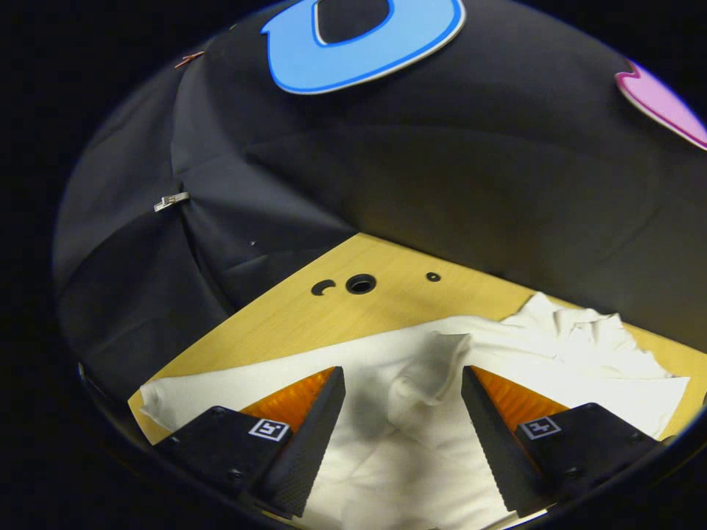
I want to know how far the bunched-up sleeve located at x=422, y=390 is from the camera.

approximately 18.8 cm

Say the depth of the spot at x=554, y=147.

approximately 12.5 cm

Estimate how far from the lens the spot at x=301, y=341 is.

approximately 33.8 cm

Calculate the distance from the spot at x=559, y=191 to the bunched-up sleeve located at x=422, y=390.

approximately 26.4 cm

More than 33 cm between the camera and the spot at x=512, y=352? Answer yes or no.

no

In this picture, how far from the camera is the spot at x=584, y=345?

approximately 18.4 cm

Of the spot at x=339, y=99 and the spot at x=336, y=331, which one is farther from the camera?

the spot at x=336, y=331

